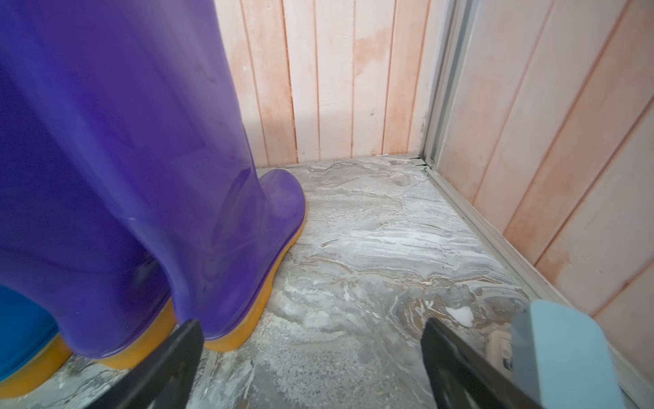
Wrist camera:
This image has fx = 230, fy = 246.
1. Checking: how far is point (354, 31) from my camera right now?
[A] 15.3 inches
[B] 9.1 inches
[A] 15.3 inches
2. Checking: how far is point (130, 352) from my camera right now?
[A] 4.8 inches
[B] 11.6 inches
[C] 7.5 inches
[C] 7.5 inches
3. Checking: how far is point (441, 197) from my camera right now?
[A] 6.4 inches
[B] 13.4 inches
[B] 13.4 inches
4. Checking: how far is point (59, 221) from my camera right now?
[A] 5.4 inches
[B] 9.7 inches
[A] 5.4 inches
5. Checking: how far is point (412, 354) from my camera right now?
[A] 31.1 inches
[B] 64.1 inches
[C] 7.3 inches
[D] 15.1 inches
[C] 7.3 inches
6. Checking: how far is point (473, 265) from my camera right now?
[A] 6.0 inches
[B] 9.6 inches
[B] 9.6 inches
